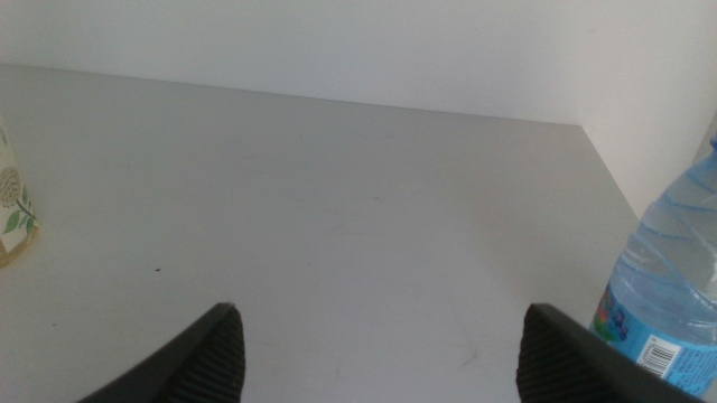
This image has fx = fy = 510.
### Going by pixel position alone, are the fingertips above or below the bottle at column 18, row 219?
below

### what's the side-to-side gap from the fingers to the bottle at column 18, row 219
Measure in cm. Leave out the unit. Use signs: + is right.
-24.1

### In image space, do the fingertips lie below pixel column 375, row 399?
no

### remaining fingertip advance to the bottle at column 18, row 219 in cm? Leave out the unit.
22.2

